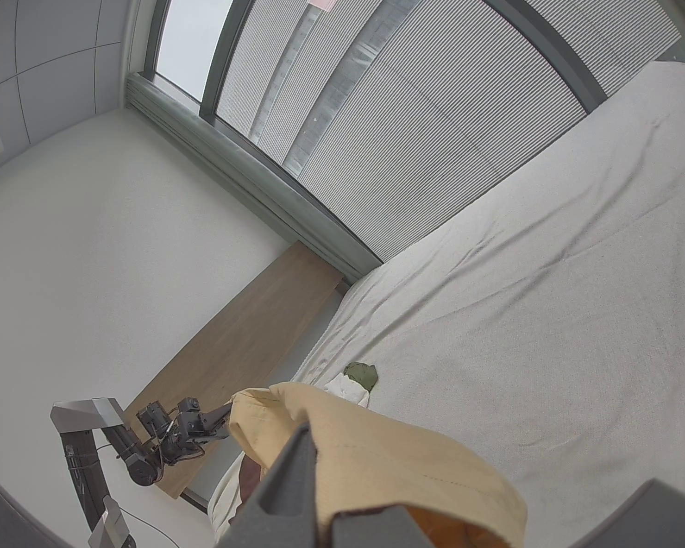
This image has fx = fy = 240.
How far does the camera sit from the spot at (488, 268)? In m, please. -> 0.53 m
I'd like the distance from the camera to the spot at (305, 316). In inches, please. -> 51 in
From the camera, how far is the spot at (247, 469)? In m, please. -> 0.52 m
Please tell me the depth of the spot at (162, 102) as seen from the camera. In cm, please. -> 121 cm
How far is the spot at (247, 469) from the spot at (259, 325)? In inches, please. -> 28 in
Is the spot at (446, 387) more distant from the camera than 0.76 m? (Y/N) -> N
